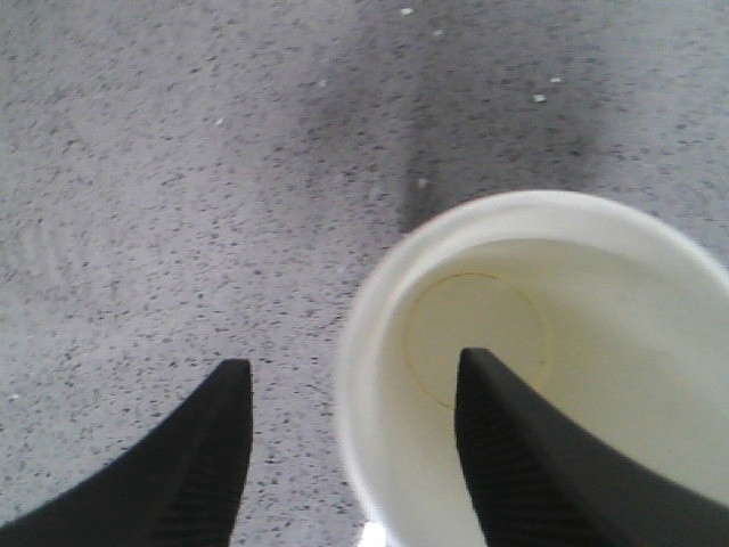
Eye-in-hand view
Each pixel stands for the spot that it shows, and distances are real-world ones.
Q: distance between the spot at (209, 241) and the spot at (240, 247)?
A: 1.5 centimeters
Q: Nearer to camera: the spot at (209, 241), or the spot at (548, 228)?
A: the spot at (548, 228)
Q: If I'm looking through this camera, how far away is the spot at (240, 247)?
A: 25.6 centimeters
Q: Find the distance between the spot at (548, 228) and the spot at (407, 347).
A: 12.3 centimeters
